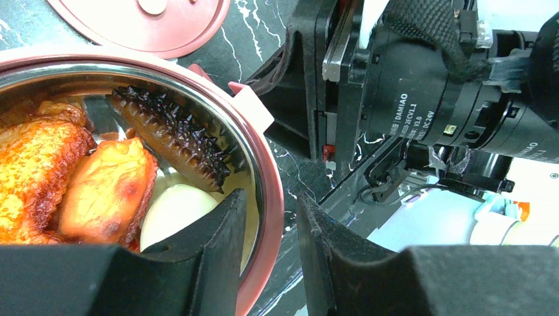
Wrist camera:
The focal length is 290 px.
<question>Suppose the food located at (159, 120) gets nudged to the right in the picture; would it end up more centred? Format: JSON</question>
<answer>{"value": "yes"}</answer>
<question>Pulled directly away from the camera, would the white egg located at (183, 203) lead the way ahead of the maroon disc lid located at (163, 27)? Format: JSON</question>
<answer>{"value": "no"}</answer>
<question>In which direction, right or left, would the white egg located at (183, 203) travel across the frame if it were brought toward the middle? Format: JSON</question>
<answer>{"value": "right"}</answer>
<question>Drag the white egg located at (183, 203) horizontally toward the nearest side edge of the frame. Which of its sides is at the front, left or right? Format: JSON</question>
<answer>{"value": "left"}</answer>
